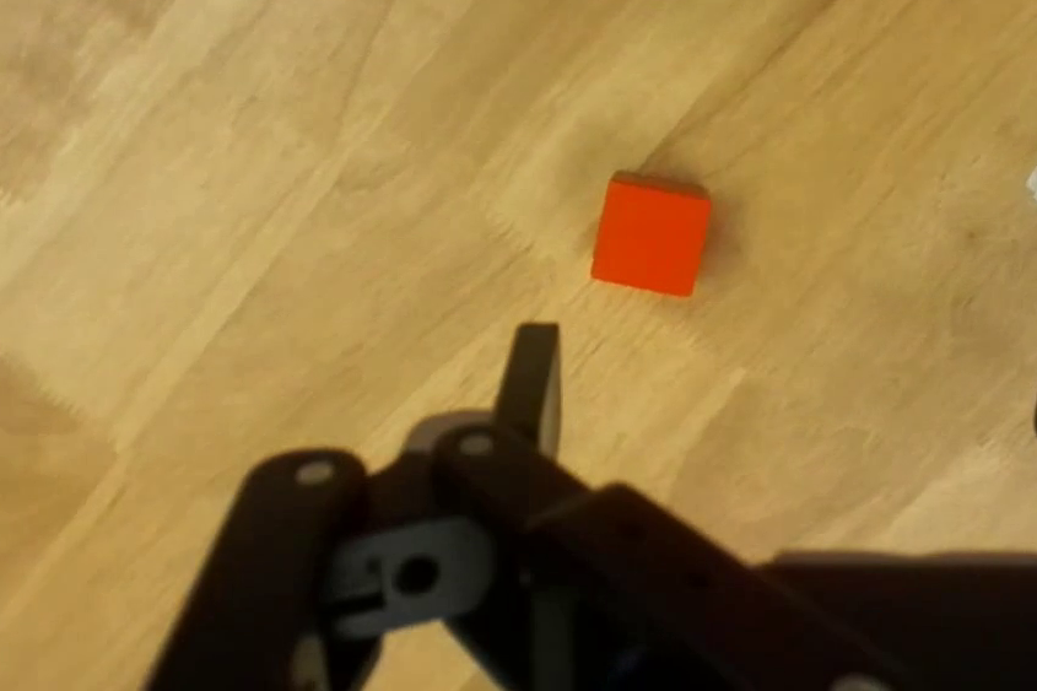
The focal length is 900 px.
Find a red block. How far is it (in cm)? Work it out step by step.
Pixel: (651, 236)
Edge pixels: (640, 288), (664, 177)
Apparent span = sqrt((664 - 640)**2 + (288 - 177)**2) = 114 px
True span ~ 3.6 cm
Depth = focal length * true span / apparent span = 900 * 3.6 / 114 = 28.4 cm
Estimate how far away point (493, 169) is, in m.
0.307
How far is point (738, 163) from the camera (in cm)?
30.4
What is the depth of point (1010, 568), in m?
0.096
